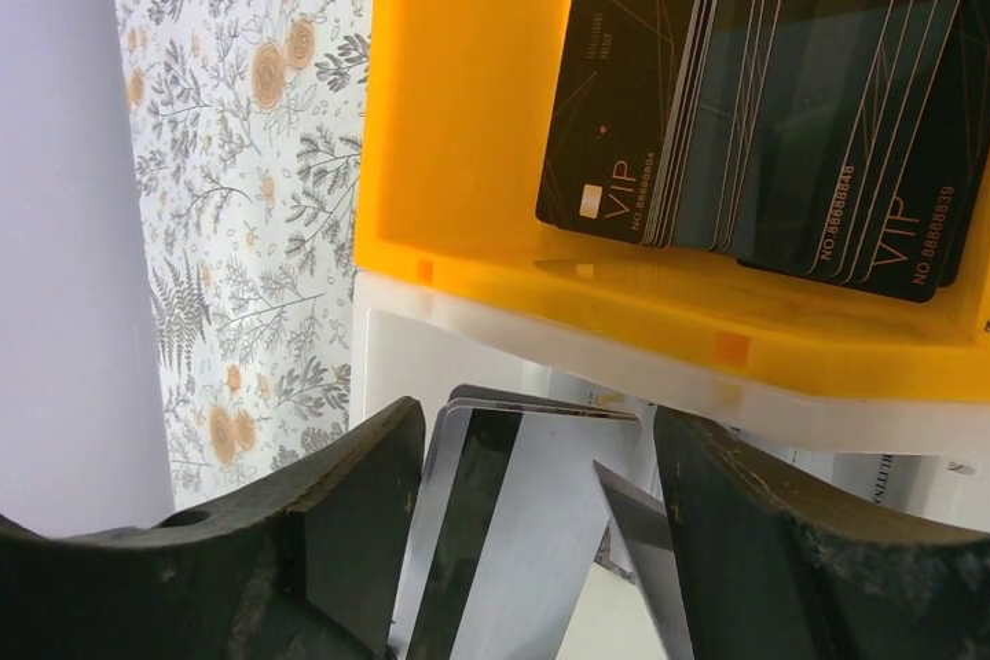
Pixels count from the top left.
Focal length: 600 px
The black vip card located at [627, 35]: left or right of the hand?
right
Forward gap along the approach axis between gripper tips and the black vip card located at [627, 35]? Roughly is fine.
approx. 5in
